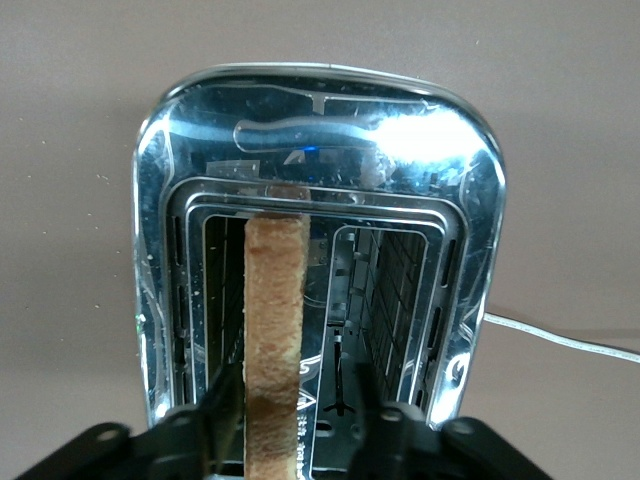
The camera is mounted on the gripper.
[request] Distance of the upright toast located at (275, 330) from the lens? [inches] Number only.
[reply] 5.0
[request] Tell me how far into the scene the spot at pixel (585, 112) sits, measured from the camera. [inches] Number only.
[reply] 12.1
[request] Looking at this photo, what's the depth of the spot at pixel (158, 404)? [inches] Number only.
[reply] 7.3
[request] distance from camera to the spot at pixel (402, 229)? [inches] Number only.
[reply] 6.0
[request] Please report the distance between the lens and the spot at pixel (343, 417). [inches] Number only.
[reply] 9.0
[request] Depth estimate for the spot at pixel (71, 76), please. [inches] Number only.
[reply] 12.0
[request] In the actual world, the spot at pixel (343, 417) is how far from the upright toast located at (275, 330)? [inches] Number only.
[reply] 5.1
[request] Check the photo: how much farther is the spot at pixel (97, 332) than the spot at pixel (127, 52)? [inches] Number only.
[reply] 3.2
